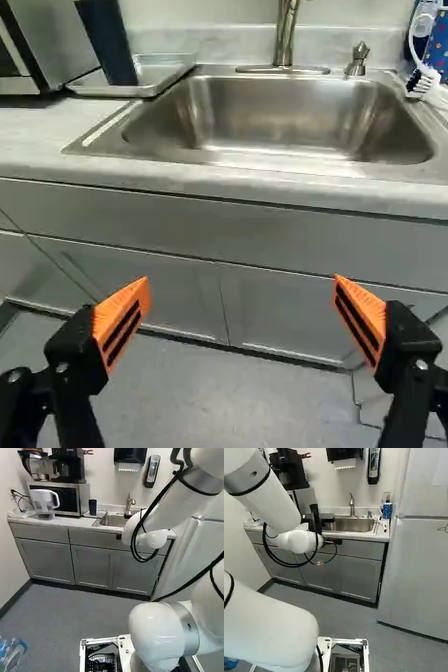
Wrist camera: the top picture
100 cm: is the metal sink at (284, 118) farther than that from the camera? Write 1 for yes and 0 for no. 0
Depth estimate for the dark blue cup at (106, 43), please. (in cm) approx. 53.1 cm
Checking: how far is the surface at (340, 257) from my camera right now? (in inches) approx. 14.8 in
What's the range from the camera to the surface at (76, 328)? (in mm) approx. 121 mm
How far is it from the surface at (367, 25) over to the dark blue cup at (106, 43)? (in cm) approx. 66.5 cm
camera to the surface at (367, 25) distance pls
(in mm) approx. 612 mm
